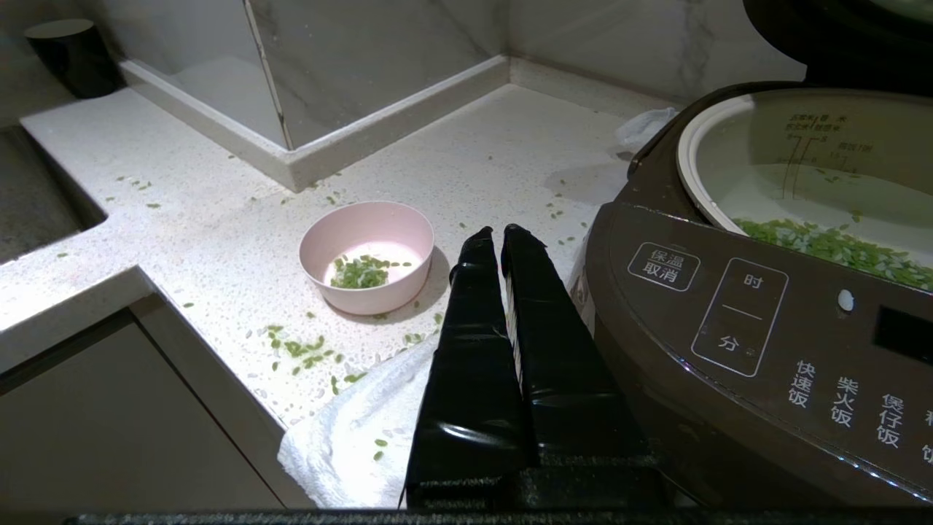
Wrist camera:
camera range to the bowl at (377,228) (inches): 18.1
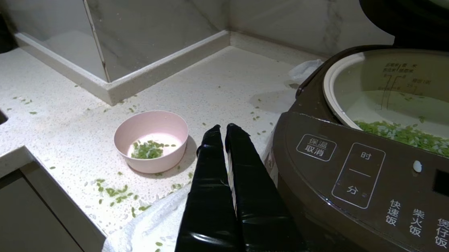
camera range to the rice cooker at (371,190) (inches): 5.8
